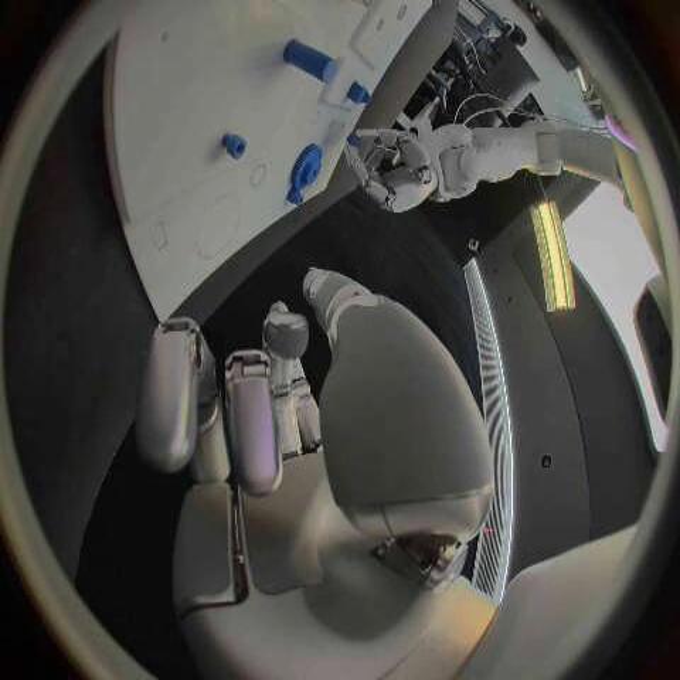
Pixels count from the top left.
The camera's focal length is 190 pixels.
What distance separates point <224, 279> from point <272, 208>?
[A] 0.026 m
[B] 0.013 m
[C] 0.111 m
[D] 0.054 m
[C] 0.111 m

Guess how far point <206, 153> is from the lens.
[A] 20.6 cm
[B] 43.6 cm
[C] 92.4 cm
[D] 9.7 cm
[D] 9.7 cm

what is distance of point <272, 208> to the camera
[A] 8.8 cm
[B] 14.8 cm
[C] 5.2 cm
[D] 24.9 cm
[D] 24.9 cm

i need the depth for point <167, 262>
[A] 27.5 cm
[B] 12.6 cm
[B] 12.6 cm

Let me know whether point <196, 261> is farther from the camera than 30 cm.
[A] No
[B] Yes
[A] No

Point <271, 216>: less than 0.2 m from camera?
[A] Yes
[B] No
[B] No

